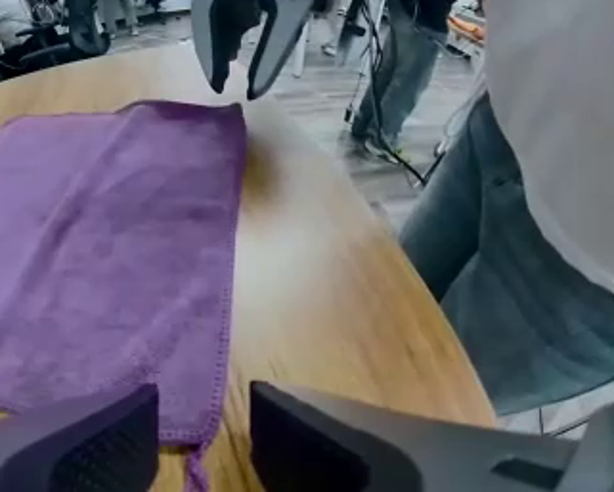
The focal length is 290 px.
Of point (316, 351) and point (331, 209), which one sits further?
point (331, 209)

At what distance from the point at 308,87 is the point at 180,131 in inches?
91.94

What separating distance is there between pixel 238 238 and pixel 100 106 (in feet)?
0.811

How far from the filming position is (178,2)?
130.56 inches

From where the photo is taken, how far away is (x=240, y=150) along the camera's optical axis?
233 millimetres

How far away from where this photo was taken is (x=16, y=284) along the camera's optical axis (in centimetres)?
11.0

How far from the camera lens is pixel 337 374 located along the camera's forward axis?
14.1 centimetres

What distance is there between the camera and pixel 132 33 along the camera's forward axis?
2891 millimetres

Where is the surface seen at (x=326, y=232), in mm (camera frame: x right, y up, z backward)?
(13, 9, -198)

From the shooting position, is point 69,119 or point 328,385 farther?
point 69,119

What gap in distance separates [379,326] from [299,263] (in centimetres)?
5.8

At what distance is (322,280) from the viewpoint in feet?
0.568

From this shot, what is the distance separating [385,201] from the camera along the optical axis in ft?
4.997

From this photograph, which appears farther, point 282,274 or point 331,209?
point 331,209

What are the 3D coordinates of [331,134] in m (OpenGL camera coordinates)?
(0.178, 0.692, -1.813)

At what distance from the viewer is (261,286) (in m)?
0.160

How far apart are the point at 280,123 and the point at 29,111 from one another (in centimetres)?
30.8

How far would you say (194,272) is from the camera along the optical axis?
0.500 ft

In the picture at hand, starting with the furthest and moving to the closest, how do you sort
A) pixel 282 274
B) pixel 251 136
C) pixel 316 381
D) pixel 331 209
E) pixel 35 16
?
1. pixel 35 16
2. pixel 251 136
3. pixel 331 209
4. pixel 282 274
5. pixel 316 381

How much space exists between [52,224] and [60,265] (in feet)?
0.125

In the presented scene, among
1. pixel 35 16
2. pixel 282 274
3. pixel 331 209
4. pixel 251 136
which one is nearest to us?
pixel 282 274

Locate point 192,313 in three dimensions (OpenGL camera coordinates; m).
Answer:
(-0.057, -0.035, -0.138)

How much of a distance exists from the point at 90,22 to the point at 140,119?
6.839ft
